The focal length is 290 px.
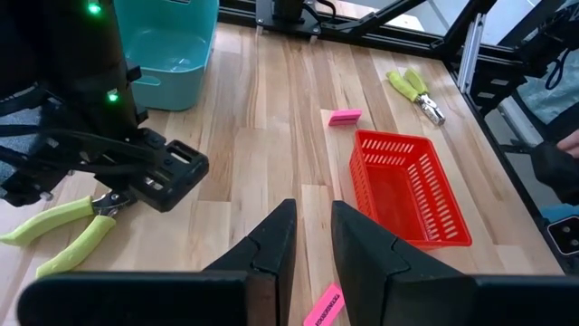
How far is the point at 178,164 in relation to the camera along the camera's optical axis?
0.734 feet

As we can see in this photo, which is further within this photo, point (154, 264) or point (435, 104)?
point (435, 104)

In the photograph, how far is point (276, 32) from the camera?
57.1 centimetres

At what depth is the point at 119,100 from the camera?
0.208m

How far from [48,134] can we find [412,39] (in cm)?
68.5

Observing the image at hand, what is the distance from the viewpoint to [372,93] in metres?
0.530

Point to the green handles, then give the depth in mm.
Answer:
(49, 219), 275 mm

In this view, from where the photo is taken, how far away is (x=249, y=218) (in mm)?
338

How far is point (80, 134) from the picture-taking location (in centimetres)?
18.9

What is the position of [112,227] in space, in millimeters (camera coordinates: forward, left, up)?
(299, 184, -64)

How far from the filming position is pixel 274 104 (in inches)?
18.01

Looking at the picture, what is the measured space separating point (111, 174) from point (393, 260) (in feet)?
0.732

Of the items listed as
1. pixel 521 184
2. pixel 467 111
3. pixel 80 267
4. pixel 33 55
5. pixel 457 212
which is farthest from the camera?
pixel 467 111

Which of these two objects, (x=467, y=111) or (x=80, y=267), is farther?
(x=467, y=111)

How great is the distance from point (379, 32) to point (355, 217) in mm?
644

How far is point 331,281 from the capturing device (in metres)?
0.319

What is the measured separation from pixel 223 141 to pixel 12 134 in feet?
0.771

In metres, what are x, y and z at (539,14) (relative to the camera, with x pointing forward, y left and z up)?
(2.271, -1.941, 1.180)
